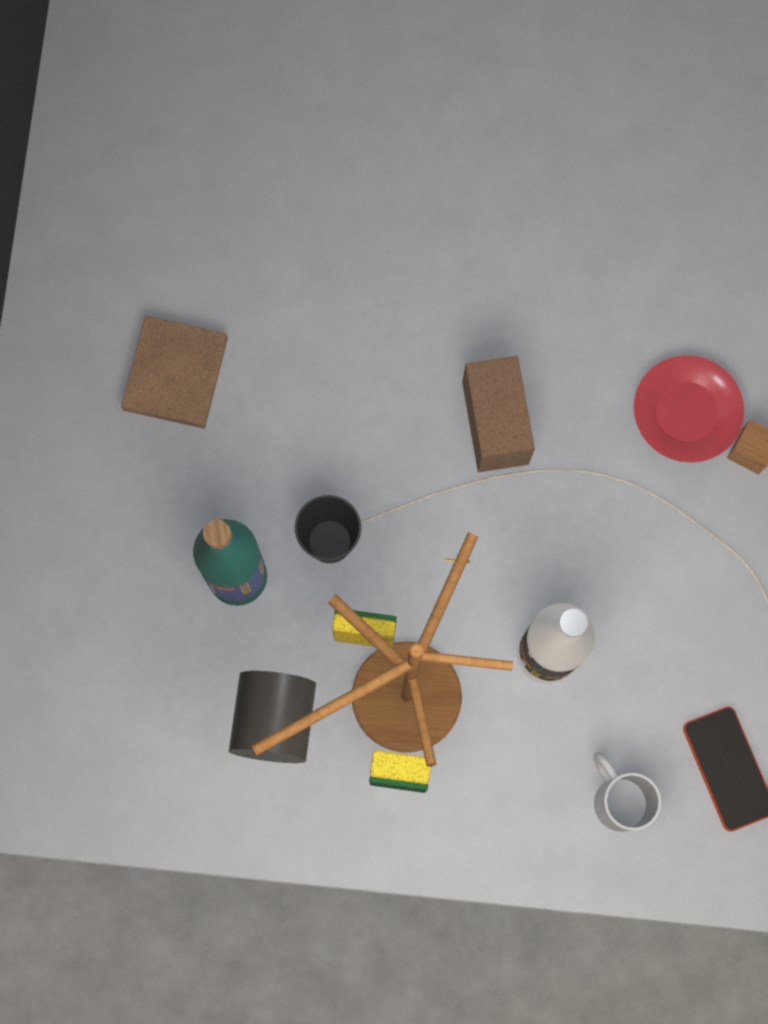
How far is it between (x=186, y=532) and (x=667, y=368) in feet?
2.16

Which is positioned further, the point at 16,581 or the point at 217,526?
the point at 16,581

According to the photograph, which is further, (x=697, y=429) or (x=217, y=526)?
(x=697, y=429)

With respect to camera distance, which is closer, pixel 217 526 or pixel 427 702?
pixel 217 526

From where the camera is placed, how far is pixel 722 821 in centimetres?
214.8

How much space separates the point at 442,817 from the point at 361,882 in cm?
12.8

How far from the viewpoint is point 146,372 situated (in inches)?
88.17

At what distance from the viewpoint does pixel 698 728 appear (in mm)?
2169

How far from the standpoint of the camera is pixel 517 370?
2.17m

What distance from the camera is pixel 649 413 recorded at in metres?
2.25

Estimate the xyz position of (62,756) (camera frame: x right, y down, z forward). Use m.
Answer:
(-0.401, 0.305, 2.165)

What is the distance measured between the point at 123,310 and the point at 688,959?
1549 millimetres

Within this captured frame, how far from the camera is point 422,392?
2260 mm

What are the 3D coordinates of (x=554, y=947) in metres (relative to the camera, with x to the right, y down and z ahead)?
(0.297, 0.759, 3.024)

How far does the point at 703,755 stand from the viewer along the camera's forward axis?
216.2 cm

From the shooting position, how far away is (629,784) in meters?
2.16

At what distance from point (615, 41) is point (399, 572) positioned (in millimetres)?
788
